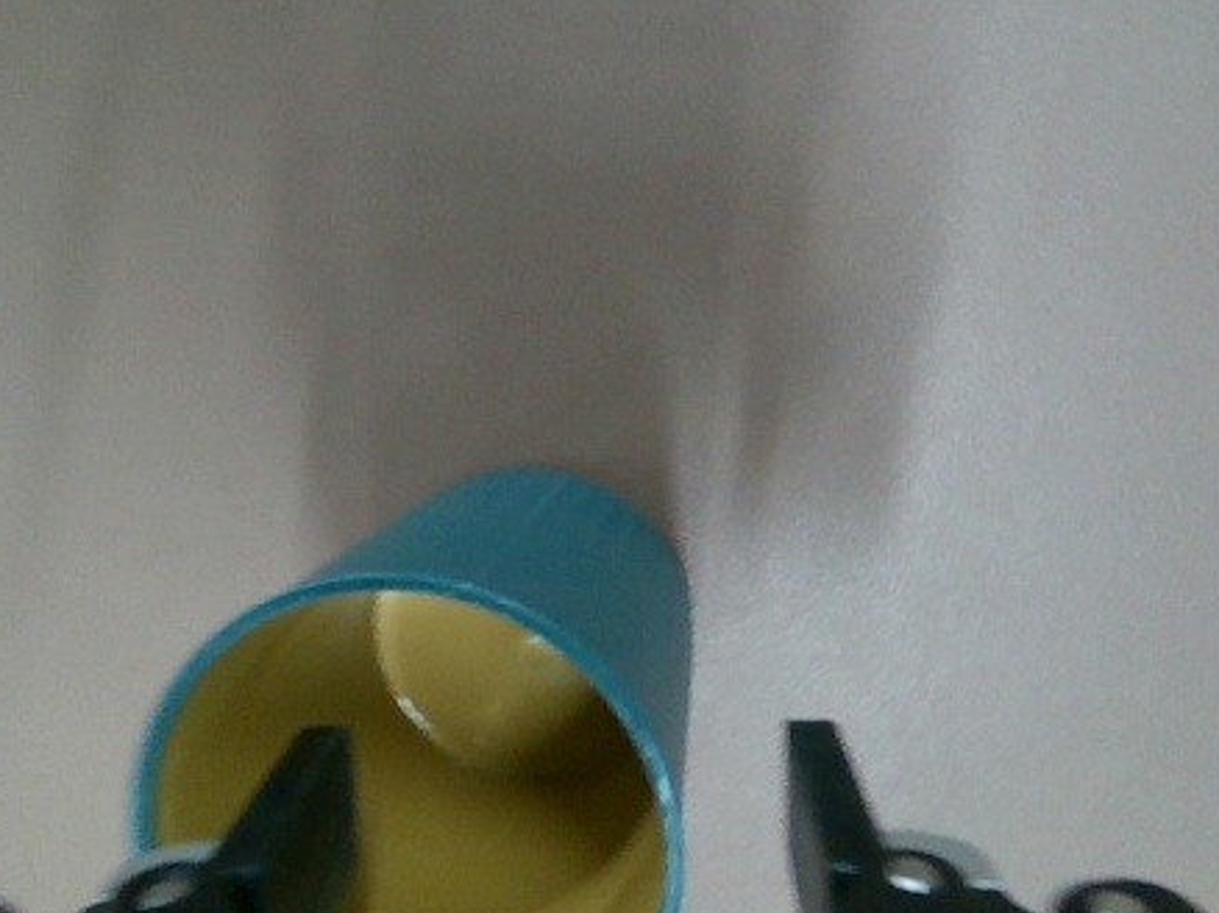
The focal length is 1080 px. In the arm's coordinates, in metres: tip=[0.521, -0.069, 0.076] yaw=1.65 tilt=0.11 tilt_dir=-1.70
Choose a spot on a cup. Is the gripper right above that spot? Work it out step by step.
Cup: pixel (499, 649)
Spot straight below the gripper: (623, 612)
Offset right in the picture ≈ -0.027 m
Offset up in the picture ≈ -0.007 m
Picture right, in the arm's axes = (cos(yaw), sin(yaw)) = (cos(1.65), sin(1.65)) = (-0.079, 0.997)
Picture up, in the arm's axes = (-sin(yaw), cos(yaw)) = (-0.997, -0.079)
Move = offset right · picture right + offset up · picture up = -0.027 · (-0.079, 0.997) + (-0.007) · (-0.997, -0.079) = (0.009, -0.026) m
Goal = tip + move = (0.521, -0.069) + (0.009, -0.026) = (0.530, -0.095) m
Length of the move = √(0.009² + (-0.026)²) = 0.028 m
Lined up (within 0.02 m)? 0.028 ≥ 0.02, so no
